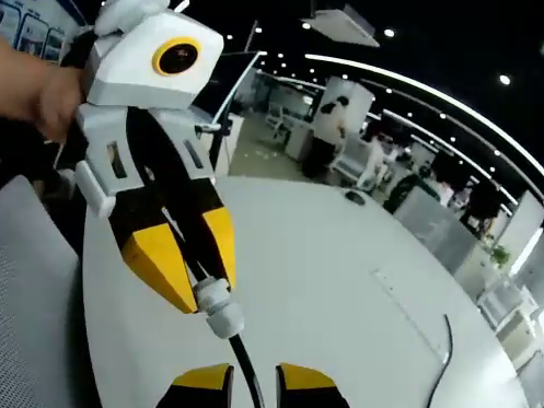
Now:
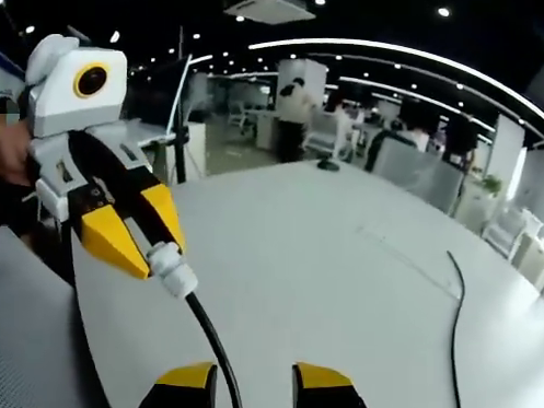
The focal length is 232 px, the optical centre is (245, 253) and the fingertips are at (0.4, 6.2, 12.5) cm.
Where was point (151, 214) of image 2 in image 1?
[209, 243]
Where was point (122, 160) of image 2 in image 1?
[185, 163]
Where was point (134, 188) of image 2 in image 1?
[194, 204]
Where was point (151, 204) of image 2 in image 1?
[211, 230]
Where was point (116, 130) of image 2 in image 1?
[184, 121]
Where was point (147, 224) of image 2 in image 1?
[201, 253]
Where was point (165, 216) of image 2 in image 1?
[223, 246]
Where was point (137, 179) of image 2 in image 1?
[198, 192]
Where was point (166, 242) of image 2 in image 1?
[218, 278]
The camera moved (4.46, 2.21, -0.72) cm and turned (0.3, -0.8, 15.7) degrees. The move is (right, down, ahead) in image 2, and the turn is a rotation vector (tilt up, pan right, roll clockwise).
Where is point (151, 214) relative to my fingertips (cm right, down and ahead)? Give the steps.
Match in image 1: (209, 243)
Lens distortion: too large to triangulate
Depth by eye ≈ 13.3 cm
Right of the camera ≈ -5.8 cm
Down from the camera ≈ -2.4 cm
Offset = (right, down, depth) − fingertips = (-5.8, -2.4, 13.3) − (0.4, 6.2, 12.5) = (-6.2, -8.6, 0.8) cm
Between the fingers? no
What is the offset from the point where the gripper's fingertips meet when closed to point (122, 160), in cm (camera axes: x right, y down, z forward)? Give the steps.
Match in image 1: (185, 163)
Lens distortion: too large to triangulate
Depth by eye ≈ 13.8 cm
Right of the camera ≈ -8.8 cm
Down from the camera ≈ -6.7 cm
Offset = (right, down, depth) − fingertips = (-8.8, -6.7, 13.8) − (0.4, 6.2, 12.5) = (-9.2, -12.9, 1.3) cm
Between the fingers? no
